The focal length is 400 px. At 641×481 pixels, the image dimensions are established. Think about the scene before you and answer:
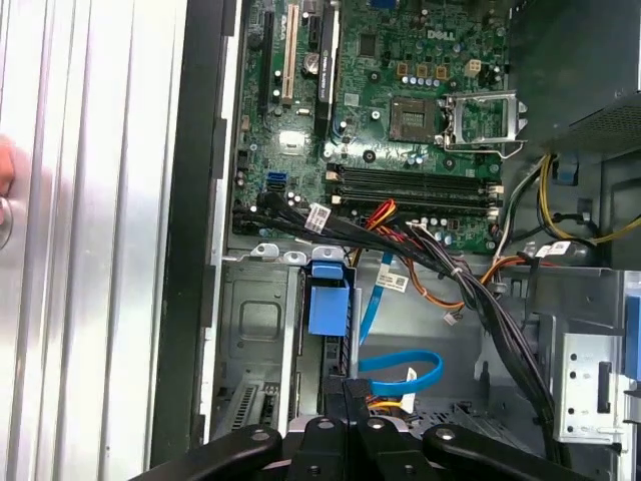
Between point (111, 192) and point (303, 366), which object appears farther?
point (111, 192)

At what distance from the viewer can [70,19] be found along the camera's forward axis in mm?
371

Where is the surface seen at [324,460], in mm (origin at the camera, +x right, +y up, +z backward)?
(1, -51, -93)

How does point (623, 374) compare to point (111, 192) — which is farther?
point (111, 192)

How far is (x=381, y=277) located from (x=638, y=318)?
165mm

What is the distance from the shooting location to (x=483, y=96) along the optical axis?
36.0cm

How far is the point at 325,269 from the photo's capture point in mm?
215

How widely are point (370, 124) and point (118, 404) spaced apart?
1.141 feet

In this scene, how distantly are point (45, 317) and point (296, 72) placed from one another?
1.058ft

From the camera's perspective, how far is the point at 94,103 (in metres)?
0.370

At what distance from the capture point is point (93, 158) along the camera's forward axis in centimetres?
37.0

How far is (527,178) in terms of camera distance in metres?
0.365

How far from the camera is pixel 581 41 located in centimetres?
28.4

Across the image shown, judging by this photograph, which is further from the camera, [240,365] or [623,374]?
[240,365]

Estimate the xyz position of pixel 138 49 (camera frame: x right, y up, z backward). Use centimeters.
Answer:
(-17.0, 18.5, -37.4)

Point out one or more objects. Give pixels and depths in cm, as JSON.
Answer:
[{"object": "ribbed aluminium table", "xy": [89, 251], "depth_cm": 36.7}]

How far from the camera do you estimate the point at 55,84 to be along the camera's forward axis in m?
0.369

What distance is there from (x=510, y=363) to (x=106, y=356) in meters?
0.340
